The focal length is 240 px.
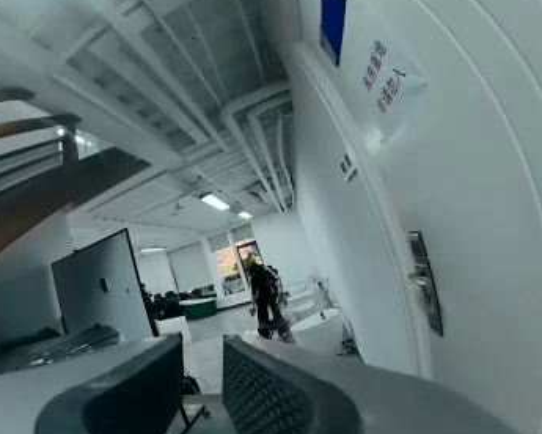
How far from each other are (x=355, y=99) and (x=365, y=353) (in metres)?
2.44

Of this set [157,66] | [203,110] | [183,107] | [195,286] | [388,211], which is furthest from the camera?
[195,286]

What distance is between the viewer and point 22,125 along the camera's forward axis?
65.6 centimetres

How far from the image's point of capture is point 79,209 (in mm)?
2207

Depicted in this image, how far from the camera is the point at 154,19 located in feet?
2.61

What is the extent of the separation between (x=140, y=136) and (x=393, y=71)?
1686 mm

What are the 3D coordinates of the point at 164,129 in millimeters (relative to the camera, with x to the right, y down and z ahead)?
(-970, -846, 2006)

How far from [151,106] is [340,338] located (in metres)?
3.34

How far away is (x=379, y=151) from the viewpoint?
792mm

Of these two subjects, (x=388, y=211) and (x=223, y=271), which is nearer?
(x=388, y=211)

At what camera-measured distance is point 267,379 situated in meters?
0.07

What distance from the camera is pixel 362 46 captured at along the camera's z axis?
1.858 ft

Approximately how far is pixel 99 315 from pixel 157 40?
2148 millimetres

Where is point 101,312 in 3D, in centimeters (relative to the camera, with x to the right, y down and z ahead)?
(-138.0, 82.7, 156.3)

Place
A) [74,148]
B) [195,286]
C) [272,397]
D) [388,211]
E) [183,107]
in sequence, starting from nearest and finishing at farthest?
[272,397], [388,211], [183,107], [74,148], [195,286]

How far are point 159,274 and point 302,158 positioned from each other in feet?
13.21

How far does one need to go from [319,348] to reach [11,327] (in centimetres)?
340.8

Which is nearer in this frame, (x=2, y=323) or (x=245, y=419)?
(x=245, y=419)

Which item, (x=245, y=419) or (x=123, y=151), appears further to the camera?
(x=123, y=151)

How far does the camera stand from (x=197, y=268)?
16.039 ft

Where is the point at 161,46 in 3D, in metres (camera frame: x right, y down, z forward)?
(-0.604, -1.068, 1.165)

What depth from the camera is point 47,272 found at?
1.68 meters

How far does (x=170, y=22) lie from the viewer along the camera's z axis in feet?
3.44
